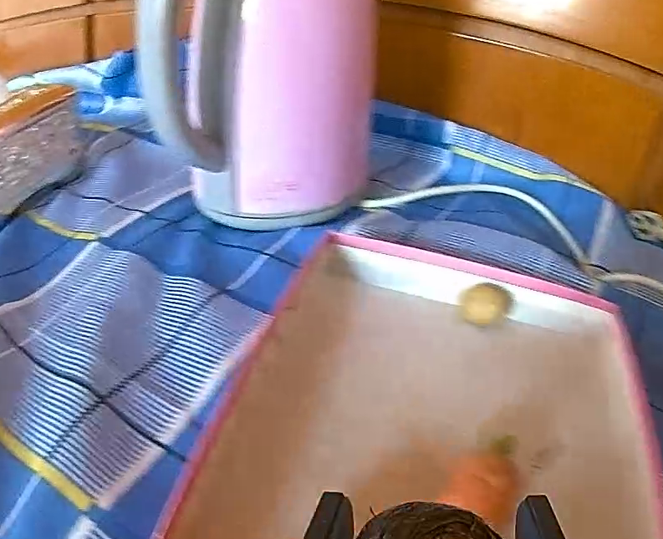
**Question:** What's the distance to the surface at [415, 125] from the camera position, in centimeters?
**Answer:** The range from the camera to the surface at [415, 125] is 50.2 centimeters.

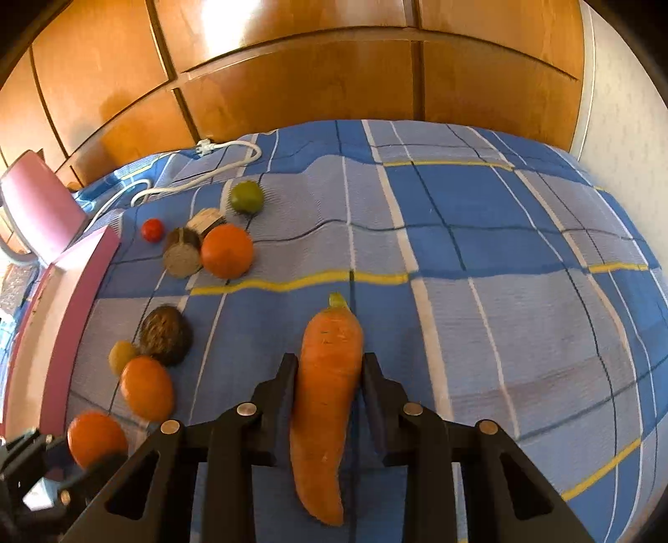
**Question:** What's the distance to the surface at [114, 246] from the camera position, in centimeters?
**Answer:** The range from the camera to the surface at [114, 246] is 23.5 centimeters.

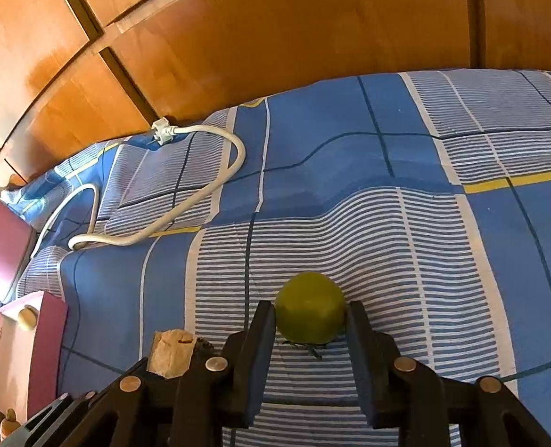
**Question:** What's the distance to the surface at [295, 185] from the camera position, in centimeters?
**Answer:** The range from the camera to the surface at [295, 185] is 19.2 centimeters.

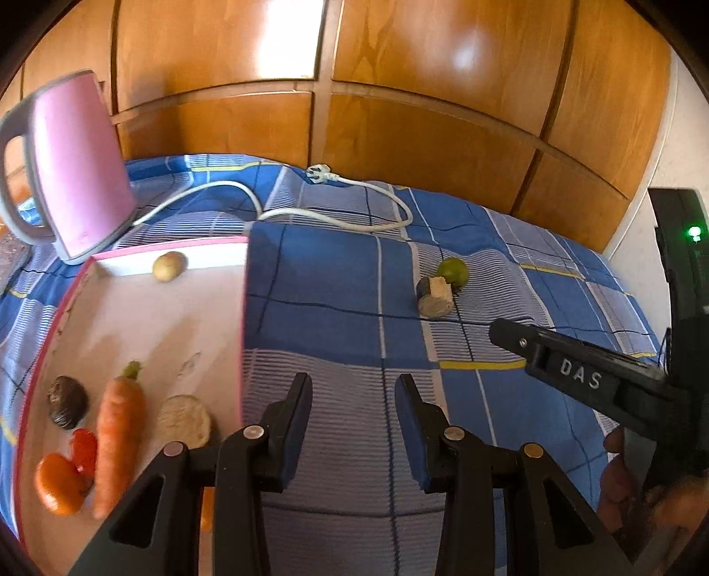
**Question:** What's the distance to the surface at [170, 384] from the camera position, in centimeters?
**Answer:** The range from the camera to the surface at [170, 384] is 15.1 centimeters.

